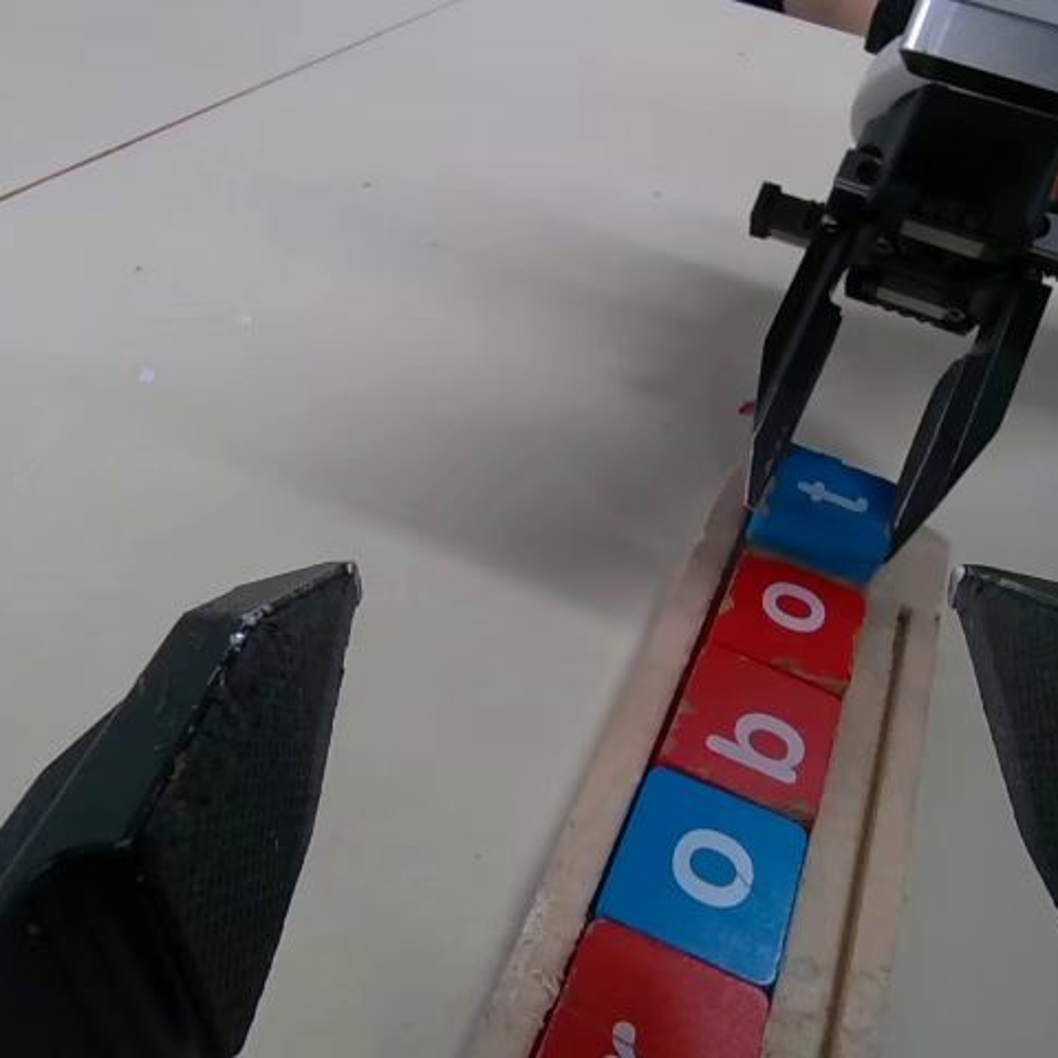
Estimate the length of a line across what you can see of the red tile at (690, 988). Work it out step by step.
Physical span ≈ 3.1 cm
Edges: (565, 988), (759, 988)
Span in pixels = 759 - 565 = 194 px
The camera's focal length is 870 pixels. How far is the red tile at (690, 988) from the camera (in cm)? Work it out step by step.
Distance = focal length × physical span / span in pixels = 870 × 3.1 / 194 = 13.9 cm
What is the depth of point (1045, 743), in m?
0.08
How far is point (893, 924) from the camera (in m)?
0.15
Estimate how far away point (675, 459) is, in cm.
24.0
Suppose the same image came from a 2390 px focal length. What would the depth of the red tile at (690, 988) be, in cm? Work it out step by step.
Distance = focal length × physical span / span in pixels = 2390 × 3.1 / 194 = 38.2 cm
